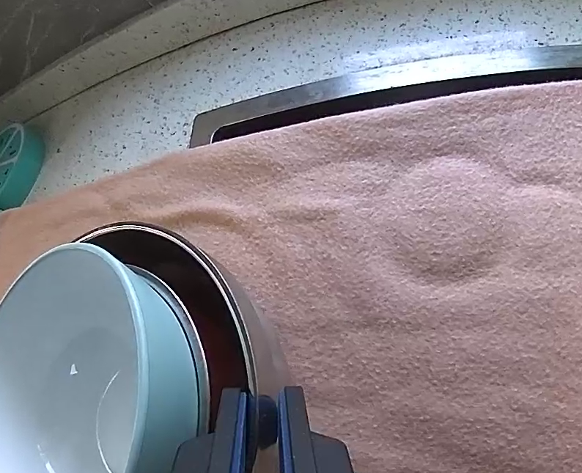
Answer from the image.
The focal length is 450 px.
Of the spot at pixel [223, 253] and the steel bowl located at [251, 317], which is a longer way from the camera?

It's the spot at pixel [223, 253].

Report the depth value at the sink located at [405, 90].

Maybe 27.1 cm.

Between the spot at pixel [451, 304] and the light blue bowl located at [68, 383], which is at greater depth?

The spot at pixel [451, 304], by depth.

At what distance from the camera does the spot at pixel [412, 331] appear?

Its depth is about 18.1 cm.

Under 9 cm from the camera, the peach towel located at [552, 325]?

no

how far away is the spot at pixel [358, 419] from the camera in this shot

17.5 cm, roughly.

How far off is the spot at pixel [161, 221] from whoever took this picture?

About 26.4 cm from the camera.

